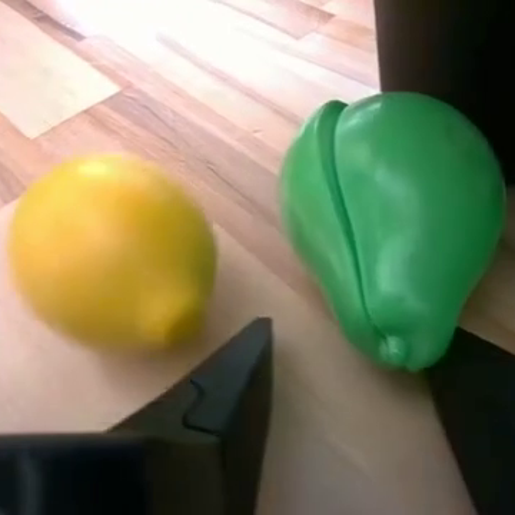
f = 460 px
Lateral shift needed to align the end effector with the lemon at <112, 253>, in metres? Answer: Left: 0.048 metres.
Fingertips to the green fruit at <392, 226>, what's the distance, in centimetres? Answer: 3.6 centimetres.
